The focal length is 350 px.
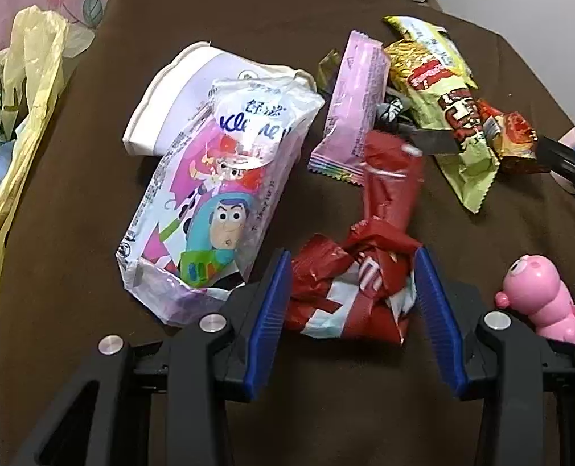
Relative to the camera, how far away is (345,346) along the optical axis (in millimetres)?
149

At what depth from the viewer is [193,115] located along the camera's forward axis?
0.510ft

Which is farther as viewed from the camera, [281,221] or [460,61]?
[460,61]

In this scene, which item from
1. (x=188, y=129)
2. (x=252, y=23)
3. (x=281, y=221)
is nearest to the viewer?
(x=188, y=129)

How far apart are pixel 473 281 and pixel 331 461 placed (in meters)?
0.126

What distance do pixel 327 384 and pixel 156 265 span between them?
8.4 cm

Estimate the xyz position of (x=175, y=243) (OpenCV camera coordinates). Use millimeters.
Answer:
(-43, 5, 130)

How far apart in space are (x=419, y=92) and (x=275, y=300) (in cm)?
19.0

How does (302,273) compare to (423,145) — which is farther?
(423,145)

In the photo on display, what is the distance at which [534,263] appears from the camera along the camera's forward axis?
0.153 metres

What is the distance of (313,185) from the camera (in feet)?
0.617

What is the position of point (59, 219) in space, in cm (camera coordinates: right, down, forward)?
(-11.1, -0.1, 14.3)

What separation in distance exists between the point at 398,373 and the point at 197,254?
10.2 cm

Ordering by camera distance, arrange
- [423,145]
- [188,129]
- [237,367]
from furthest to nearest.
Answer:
1. [423,145]
2. [188,129]
3. [237,367]

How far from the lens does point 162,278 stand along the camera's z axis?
12.4cm

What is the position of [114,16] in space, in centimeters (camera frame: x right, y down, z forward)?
(-15.4, -16.6, 22.2)

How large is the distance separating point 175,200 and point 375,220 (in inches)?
3.30

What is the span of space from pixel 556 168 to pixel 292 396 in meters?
0.192

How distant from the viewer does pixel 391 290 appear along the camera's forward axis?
0.134 meters

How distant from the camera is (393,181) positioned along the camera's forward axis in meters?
0.158

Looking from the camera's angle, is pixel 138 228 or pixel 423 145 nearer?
pixel 138 228

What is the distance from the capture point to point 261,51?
238 millimetres

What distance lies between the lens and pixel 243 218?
0.131 metres
